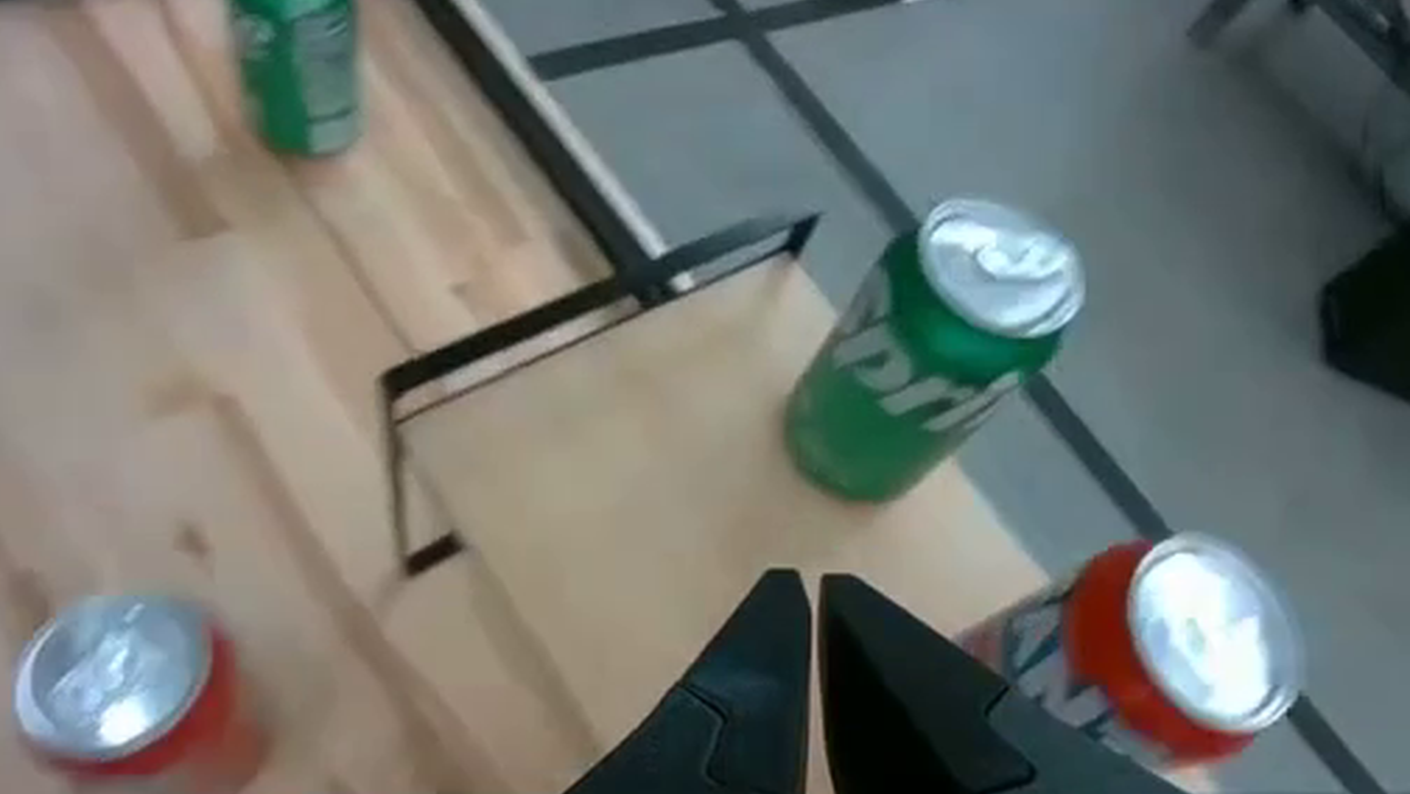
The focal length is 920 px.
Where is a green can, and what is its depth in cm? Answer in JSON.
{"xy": [969, 294], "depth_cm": 28.1}
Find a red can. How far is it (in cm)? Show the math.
Location: (1151, 650)
Endpoints: (1088, 564), (1204, 761)
Apparent size = sqrt((1204 - 1088)**2 + (761 - 564)**2) = 229 px
Physical size ~ 6.0 cm
Distance from the camera = focal length * physical size / apparent size = 920 * 6.0 / 229 = 24.1 cm
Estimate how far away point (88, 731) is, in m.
0.287
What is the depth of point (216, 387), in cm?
47.3
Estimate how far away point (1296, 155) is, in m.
2.480
